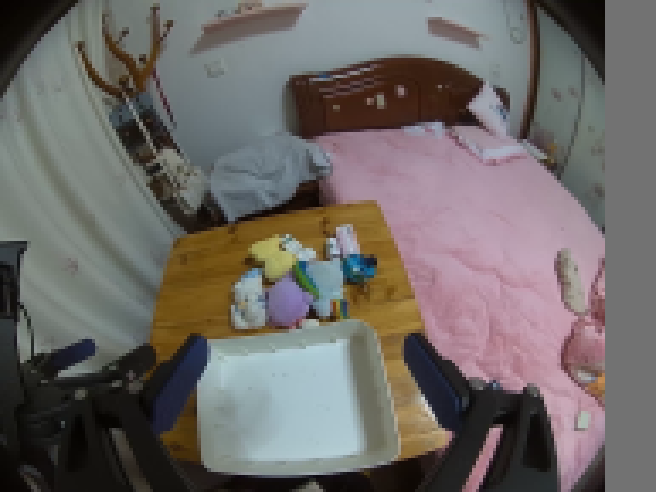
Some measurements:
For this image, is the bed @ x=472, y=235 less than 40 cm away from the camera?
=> Nope.
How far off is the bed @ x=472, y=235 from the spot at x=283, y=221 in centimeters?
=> 65.8
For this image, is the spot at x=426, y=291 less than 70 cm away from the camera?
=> Yep.
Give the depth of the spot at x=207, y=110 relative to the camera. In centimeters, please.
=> 95.7
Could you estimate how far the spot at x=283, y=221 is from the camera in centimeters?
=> 65.5
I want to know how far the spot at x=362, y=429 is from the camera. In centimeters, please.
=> 32.7
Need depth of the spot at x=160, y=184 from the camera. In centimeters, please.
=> 89.2
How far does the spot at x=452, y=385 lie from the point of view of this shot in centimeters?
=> 6.8
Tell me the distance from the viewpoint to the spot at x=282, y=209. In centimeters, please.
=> 109.6
